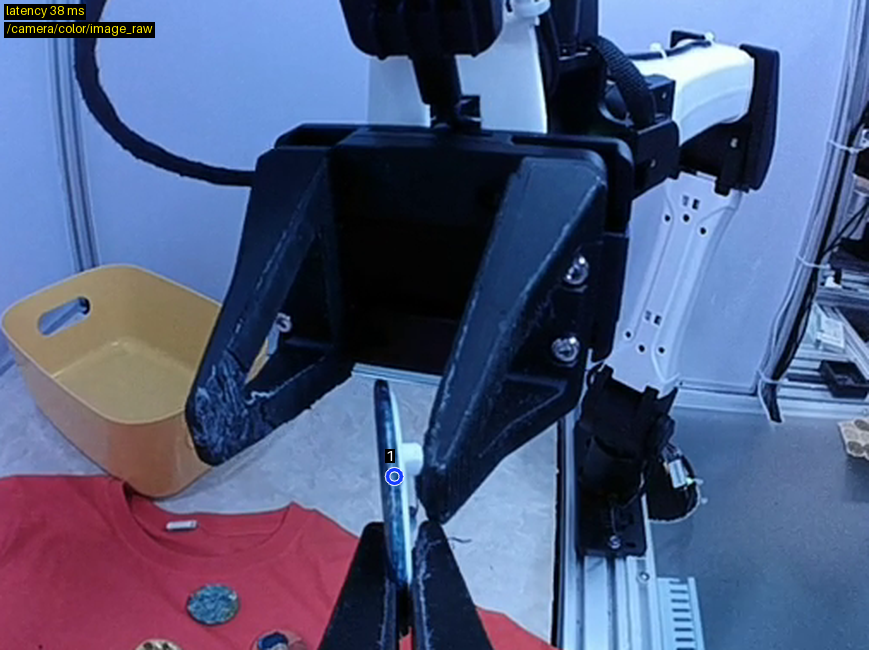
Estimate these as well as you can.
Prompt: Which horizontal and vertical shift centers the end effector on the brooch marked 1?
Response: 0.1cm to the left / 1.3cm up

